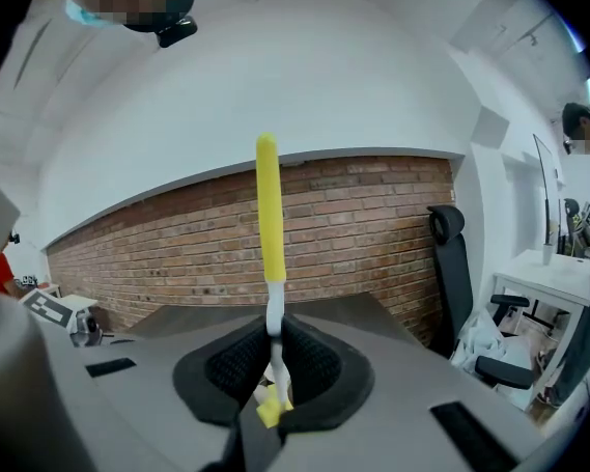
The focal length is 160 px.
Give a pixel on the yellow handle, and its distance along the optical axis in mm. Not visible? Then just say 'absent'.

(x=269, y=207), 88 millimeters

